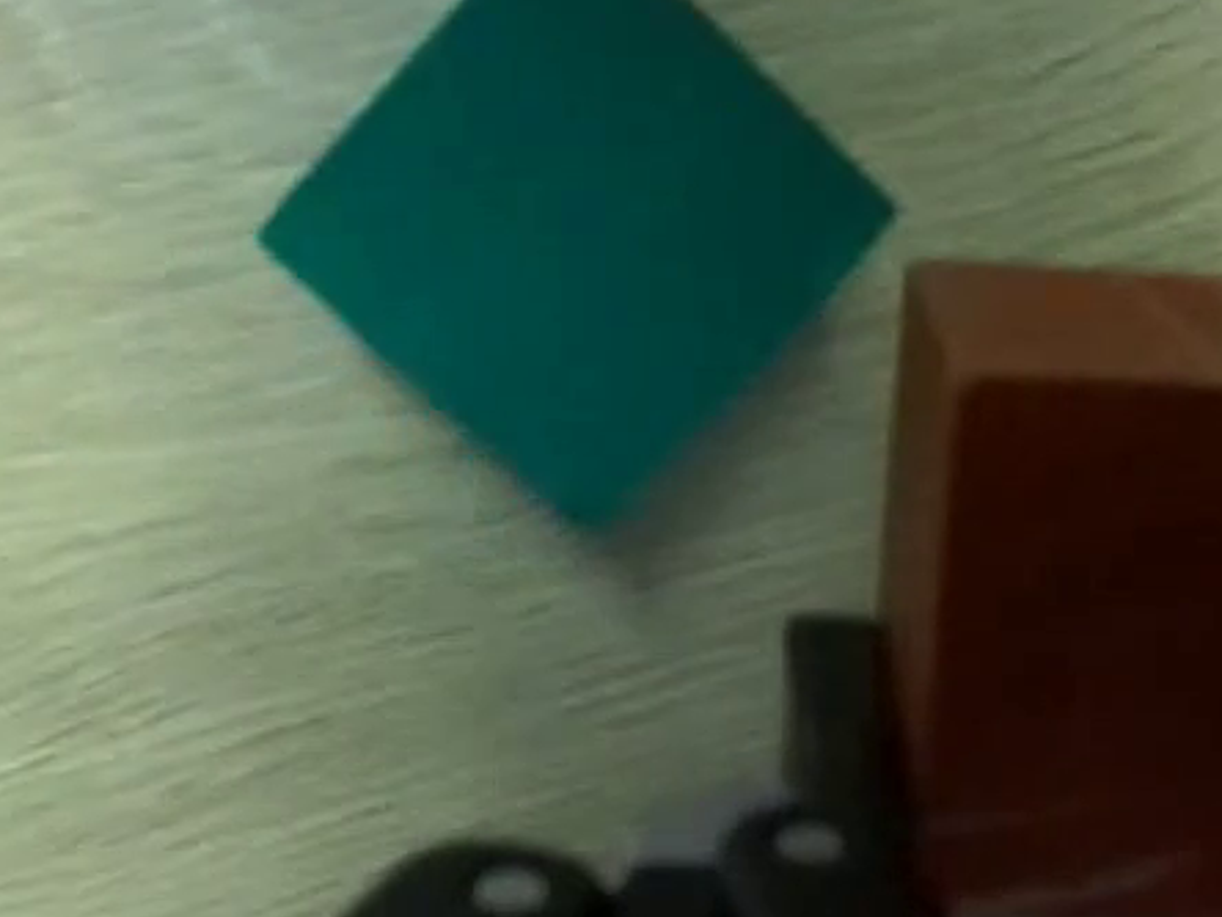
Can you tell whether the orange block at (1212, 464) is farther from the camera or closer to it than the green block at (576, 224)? closer
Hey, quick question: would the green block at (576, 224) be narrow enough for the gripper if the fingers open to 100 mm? yes
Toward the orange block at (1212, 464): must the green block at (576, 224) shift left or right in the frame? right
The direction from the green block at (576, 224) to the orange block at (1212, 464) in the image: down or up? down
